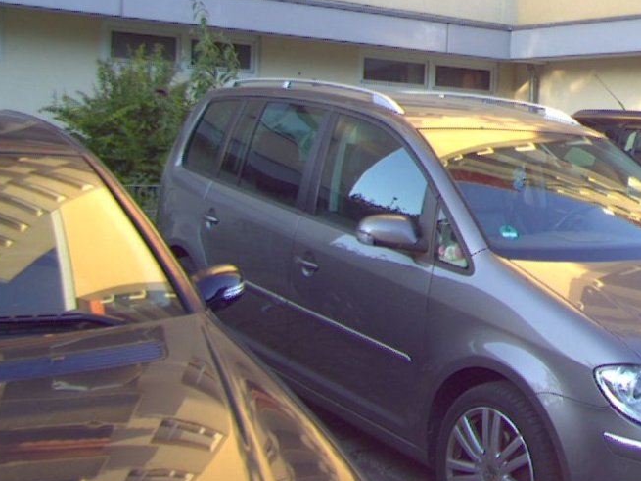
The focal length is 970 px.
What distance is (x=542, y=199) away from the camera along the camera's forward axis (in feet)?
17.1

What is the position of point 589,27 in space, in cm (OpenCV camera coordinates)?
(360, -275, 1258)

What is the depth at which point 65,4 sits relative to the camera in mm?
11511

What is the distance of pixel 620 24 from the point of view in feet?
39.6

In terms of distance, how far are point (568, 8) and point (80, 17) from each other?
6640 mm

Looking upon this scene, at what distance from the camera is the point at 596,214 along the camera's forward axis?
163 inches

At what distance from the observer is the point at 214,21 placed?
481 inches

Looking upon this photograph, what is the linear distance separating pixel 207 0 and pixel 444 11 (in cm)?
387

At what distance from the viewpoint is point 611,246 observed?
380cm

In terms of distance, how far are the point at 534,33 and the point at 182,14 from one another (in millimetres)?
4885

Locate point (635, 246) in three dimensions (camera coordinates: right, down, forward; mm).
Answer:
(1319, 35, 3939)

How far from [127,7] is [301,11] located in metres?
2.13

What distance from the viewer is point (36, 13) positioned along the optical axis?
12.2 m

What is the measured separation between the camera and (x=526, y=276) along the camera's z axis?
346 cm

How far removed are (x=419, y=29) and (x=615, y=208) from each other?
9504 millimetres

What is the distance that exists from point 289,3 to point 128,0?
1.96 m

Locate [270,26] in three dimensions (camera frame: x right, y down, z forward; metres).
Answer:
(-0.59, -2.57, 12.51)

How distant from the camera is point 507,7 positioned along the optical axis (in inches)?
583
